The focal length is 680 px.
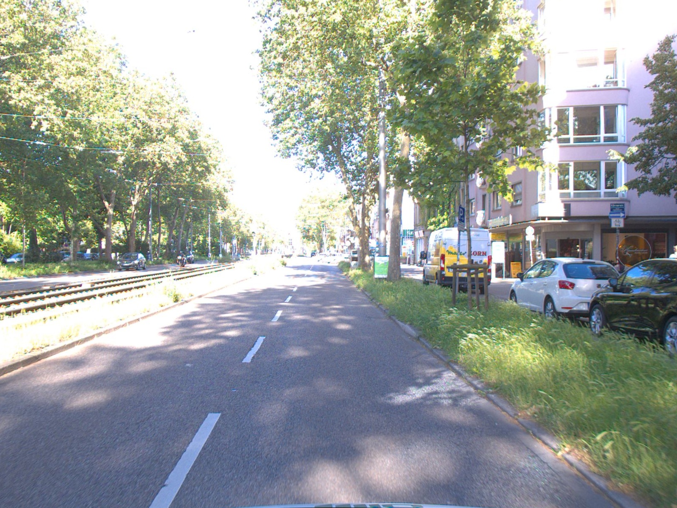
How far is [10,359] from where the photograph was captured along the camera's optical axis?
8.74 m

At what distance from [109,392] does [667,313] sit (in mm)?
8015

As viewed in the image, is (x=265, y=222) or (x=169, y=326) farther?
(x=265, y=222)

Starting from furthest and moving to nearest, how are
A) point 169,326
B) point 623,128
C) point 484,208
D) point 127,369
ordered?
point 484,208
point 623,128
point 169,326
point 127,369

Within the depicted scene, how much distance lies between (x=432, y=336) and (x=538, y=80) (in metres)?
6.00

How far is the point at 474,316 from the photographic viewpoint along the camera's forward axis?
38.8 feet

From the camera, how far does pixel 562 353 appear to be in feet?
27.2

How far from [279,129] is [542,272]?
2989cm

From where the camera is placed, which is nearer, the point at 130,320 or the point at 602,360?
the point at 602,360

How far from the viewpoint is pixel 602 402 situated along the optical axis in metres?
5.90

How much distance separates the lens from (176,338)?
11784mm

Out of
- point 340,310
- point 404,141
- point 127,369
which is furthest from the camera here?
point 404,141

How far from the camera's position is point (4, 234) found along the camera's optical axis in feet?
253

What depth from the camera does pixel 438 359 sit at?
9.97 metres

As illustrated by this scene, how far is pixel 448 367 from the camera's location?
9.16 metres

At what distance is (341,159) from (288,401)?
37.7 meters

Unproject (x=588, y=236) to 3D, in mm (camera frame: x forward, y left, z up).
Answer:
(37216, -13566, 887)

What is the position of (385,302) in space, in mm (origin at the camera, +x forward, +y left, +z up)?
(19078, -1313, -1300)

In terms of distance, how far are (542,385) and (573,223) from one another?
3167 centimetres

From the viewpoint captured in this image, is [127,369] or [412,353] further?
[412,353]

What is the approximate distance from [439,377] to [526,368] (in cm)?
121

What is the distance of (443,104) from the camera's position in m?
13.6

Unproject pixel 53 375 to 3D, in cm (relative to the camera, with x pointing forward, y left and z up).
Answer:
(821, 343, -139)
